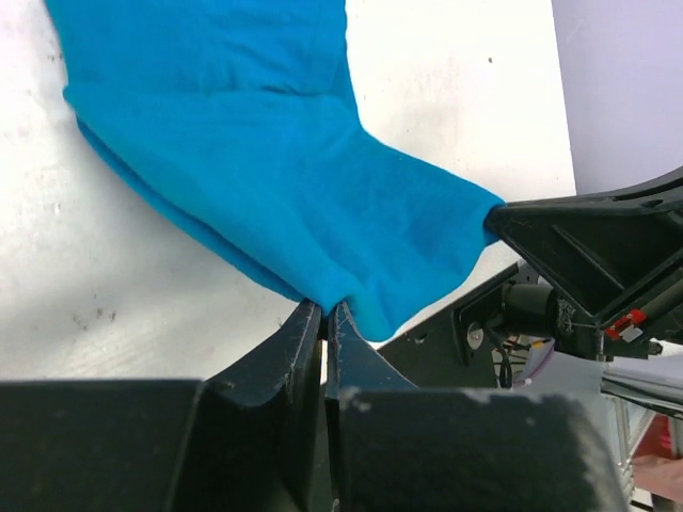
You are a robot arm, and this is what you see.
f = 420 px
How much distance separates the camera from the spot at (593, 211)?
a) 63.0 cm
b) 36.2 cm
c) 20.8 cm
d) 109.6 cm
c
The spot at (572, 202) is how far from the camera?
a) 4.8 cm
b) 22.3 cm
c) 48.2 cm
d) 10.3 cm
b
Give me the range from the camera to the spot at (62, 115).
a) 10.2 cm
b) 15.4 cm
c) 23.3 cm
c
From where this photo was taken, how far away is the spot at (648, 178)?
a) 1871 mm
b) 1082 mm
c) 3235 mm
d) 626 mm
d
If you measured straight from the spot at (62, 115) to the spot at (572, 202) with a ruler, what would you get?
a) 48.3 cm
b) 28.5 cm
b
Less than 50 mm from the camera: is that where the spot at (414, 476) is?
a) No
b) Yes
b
